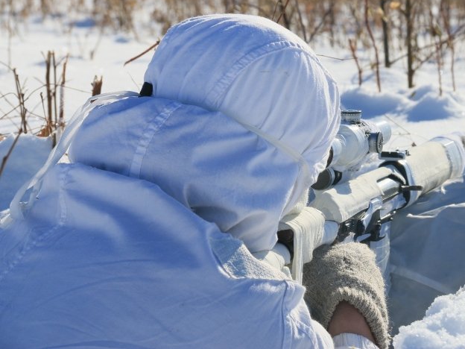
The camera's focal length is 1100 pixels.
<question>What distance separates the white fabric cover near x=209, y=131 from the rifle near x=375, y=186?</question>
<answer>About 60.8 centimetres.</answer>
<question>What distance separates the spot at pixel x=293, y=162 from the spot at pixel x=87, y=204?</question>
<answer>About 28.8 centimetres.</answer>
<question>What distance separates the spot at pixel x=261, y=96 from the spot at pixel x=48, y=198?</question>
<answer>About 32.5 centimetres.</answer>
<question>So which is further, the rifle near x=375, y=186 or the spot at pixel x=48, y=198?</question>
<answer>The rifle near x=375, y=186.</answer>
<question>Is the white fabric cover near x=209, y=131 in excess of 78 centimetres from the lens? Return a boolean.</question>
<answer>True</answer>
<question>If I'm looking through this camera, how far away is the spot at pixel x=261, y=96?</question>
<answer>About 148.8 centimetres.</answer>
